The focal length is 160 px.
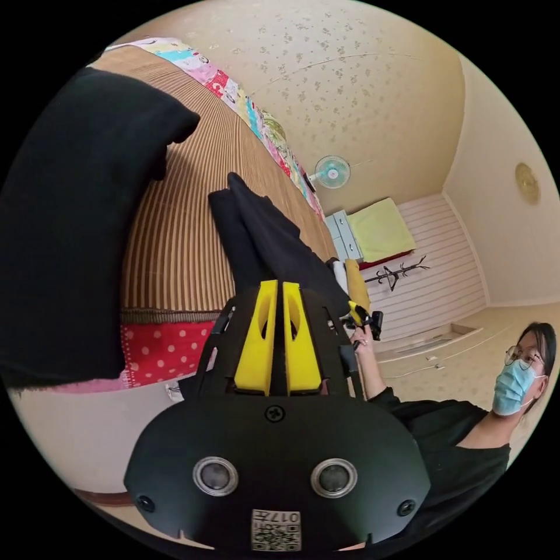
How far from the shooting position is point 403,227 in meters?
2.60

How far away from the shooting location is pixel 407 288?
2829 millimetres

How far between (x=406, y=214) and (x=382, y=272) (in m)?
1.48

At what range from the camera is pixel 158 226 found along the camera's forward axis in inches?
7.49

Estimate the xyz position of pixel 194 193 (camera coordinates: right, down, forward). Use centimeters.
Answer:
(-17.5, -18.3, 26.5)

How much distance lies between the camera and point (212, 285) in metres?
0.26

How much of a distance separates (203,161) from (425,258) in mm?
3933

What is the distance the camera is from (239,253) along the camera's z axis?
305 millimetres

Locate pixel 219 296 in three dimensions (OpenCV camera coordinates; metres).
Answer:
(-0.108, 0.017, 0.263)

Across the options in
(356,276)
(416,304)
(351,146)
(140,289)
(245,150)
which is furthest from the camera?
(416,304)

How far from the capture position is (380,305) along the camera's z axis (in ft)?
10.28

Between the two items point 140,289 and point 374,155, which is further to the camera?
point 374,155

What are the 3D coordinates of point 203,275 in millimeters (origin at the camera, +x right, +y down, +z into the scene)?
(-129, -17, 245)

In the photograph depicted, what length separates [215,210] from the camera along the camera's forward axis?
288 millimetres

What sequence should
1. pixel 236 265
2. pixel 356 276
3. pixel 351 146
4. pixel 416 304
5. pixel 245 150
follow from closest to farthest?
pixel 236 265 → pixel 245 150 → pixel 356 276 → pixel 351 146 → pixel 416 304

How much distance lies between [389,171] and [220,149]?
10.126 feet

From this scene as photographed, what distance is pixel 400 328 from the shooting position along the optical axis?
286.2cm

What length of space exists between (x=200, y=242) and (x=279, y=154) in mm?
1347

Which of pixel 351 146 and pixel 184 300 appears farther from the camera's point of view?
pixel 351 146

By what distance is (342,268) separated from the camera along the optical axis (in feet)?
3.67

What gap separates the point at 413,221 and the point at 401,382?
3269mm

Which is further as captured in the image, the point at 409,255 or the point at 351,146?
the point at 409,255

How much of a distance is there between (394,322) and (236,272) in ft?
12.05
